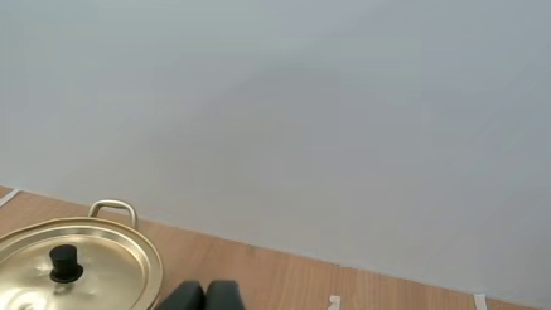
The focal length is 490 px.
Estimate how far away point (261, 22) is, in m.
0.485
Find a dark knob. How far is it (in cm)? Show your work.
Pixel: (67, 270)
Edge pixels: (66, 245), (66, 282)
Size in pixels = 282 − 245 = 37 px
Real size ≈ 3.2 cm
Depth = focal length × real size ÷ size in pixels = 490 × 3.2 ÷ 37 = 42.4 cm
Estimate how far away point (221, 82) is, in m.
0.526
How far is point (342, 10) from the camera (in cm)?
46.2
